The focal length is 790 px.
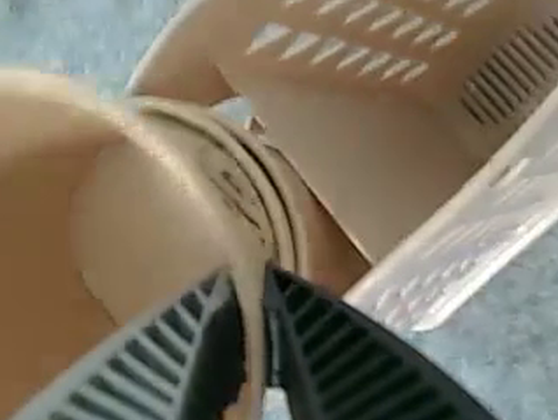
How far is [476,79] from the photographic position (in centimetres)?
30.2

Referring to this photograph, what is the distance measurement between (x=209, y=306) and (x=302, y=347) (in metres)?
0.02

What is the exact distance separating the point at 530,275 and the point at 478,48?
87mm

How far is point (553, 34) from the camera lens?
0.935 ft

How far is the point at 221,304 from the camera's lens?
0.12m

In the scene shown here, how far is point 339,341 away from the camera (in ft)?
0.36

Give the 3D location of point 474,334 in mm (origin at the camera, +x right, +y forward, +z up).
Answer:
(75, 305, -48)

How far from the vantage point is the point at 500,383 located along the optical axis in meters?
0.30

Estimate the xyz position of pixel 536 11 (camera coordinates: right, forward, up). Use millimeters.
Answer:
(95, 284, 73)

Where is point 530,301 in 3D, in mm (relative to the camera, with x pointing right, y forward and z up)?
(93, 292, -34)

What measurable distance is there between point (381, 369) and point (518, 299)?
0.21 metres

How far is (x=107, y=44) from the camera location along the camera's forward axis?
0.40 metres

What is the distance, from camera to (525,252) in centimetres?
29.3

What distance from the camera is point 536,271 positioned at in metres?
0.29

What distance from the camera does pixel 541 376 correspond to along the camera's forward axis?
0.959 feet

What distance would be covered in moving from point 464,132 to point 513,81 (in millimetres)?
27
